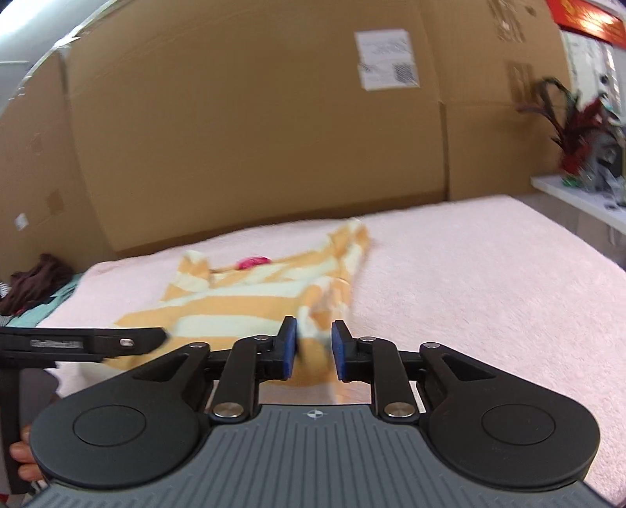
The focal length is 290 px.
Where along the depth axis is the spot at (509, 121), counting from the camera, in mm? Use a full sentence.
The estimated depth of the spot at (509, 121) from the camera is 373 mm.
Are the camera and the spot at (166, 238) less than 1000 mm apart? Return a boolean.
true
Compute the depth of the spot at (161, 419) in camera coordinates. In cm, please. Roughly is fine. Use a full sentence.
Looking through the camera, the spot at (161, 419) is about 5 cm away.
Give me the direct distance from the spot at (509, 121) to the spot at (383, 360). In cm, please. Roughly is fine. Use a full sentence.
In the real scene, the spot at (509, 121) and the spot at (383, 360) are separated by 49 cm, point to point.
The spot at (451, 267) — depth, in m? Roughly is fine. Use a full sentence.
Along the camera's viewing axis, the spot at (451, 267) is 0.26 m out.
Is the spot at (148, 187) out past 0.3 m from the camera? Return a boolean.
true
